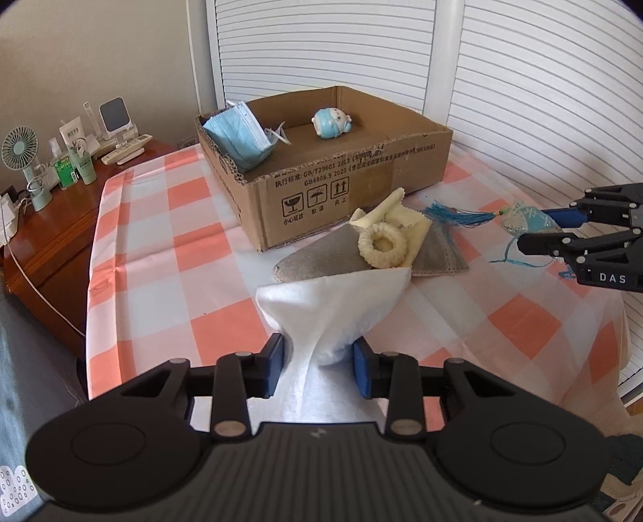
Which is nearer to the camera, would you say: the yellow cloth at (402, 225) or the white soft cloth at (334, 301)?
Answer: It looks like the white soft cloth is nearer.
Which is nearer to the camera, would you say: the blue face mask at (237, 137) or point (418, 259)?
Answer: It looks like point (418, 259) is nearer.
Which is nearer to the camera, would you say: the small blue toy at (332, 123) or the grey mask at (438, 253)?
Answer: It looks like the grey mask is nearer.
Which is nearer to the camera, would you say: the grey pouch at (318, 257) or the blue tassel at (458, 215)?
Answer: It looks like the grey pouch is nearer.
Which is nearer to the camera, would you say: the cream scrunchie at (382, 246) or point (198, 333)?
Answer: It looks like point (198, 333) is nearer.
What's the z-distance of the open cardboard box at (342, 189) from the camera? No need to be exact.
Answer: Maybe 27 centimeters.
